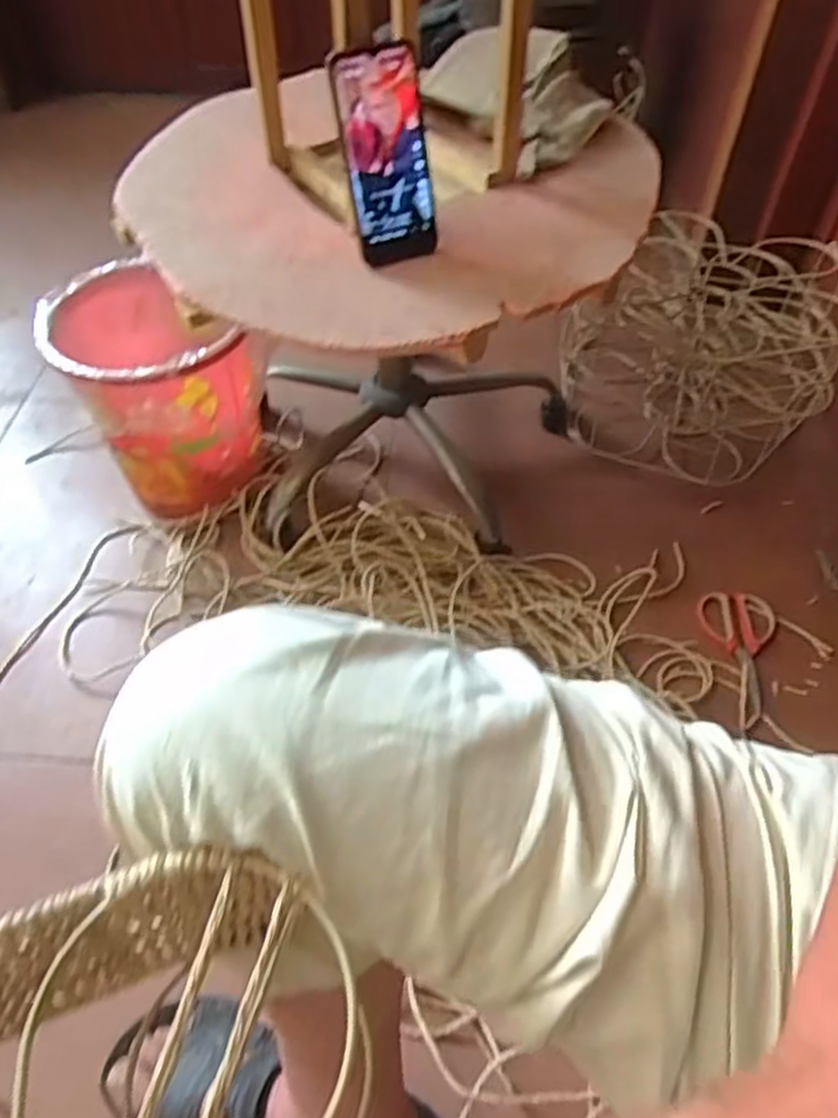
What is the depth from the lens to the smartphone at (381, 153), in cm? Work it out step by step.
Opposite edges: (369, 46), (408, 259)
Physical span parallel to the image plane ≈ 18.7 cm
Span in pixels = √((408 - 369)² + (259 - 46)²) = 217 px
Focal length ≈ 740 px
Distance = focal length × physical span / span in pixels = 740 × 18.7 / 217 = 63.8 cm
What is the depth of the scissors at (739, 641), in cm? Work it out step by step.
Opposite edges: (707, 594), (756, 727)
Physical span parallel to the image plane ≈ 16.9 cm
Span in pixels = √((756 - 707)² + (727 - 594)²) = 142 px
Distance = focal length × physical span / span in pixels = 740 × 16.9 / 142 = 88.1 cm
